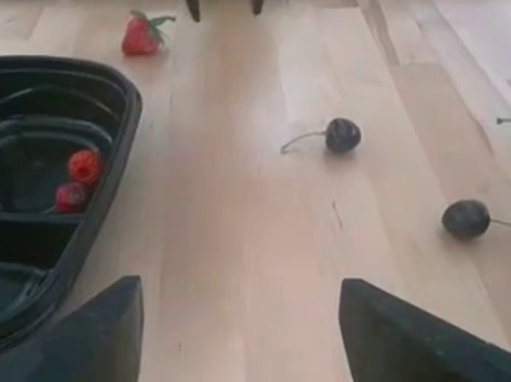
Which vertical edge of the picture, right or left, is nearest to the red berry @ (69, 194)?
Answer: Left.
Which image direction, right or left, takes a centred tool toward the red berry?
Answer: Left.
